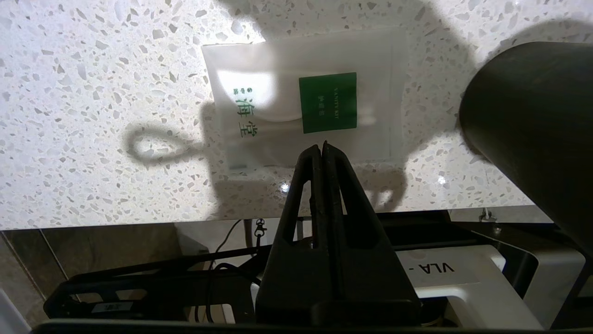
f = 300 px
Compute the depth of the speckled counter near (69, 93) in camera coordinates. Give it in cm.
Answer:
I'd estimate 15 cm.
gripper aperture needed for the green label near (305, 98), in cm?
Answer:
My estimate is 3 cm.
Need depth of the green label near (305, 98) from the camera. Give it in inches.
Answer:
I'd say 6 in.
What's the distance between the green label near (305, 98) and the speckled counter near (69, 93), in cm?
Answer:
It comes to 12 cm.
